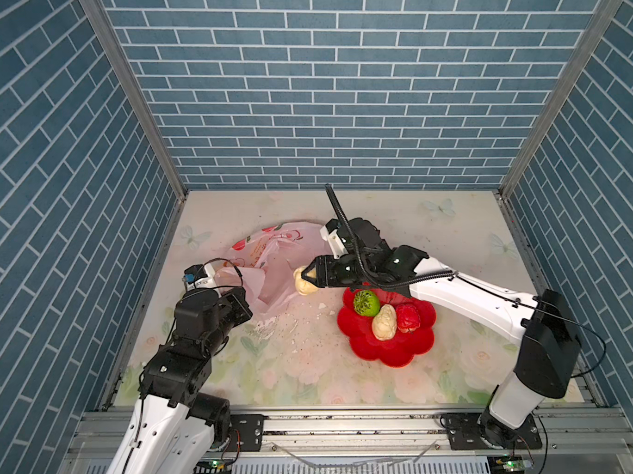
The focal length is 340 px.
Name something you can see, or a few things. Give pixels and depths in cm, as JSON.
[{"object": "white cable duct", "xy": [454, 465], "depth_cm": 71.8}, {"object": "aluminium base rail", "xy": [609, 452], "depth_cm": 75.1}]
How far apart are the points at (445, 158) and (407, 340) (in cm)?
63.0
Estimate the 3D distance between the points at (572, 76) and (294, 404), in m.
1.114
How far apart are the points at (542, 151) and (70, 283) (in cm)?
132.3
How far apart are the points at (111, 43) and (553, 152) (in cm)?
124.2
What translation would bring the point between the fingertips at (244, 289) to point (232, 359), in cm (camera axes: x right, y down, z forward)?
-5.4, 19.5, 9.2
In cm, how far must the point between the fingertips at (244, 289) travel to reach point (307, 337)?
23.6
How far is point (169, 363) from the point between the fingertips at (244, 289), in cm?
26.0
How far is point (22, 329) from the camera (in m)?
0.620
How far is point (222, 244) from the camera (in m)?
1.080
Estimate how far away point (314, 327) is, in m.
0.916
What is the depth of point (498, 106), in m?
1.017
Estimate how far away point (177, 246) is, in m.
1.093
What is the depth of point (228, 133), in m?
1.078
